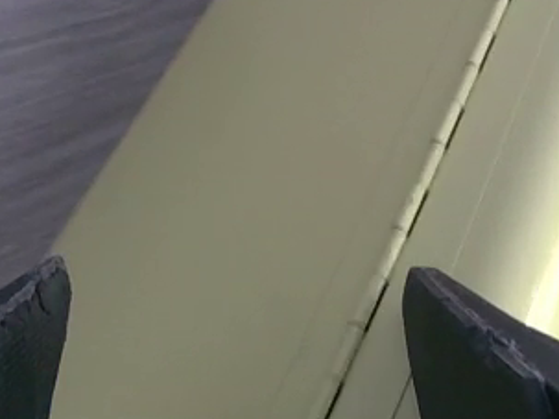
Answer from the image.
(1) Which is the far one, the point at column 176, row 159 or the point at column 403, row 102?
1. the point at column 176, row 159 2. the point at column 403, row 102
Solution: 1. the point at column 176, row 159
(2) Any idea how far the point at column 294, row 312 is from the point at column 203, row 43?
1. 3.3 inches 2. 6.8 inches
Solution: 2. 6.8 inches
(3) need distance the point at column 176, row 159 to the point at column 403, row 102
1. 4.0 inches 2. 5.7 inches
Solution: 1. 4.0 inches
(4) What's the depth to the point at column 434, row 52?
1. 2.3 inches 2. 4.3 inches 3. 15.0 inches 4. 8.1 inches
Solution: 4. 8.1 inches
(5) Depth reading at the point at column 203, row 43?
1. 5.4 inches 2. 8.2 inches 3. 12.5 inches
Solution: 3. 12.5 inches
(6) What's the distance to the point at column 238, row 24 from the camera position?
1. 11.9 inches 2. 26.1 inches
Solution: 1. 11.9 inches
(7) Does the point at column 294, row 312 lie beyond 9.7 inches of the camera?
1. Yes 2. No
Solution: 2. No
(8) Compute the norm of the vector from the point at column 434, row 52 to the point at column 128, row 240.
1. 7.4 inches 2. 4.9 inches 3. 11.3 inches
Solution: 2. 4.9 inches
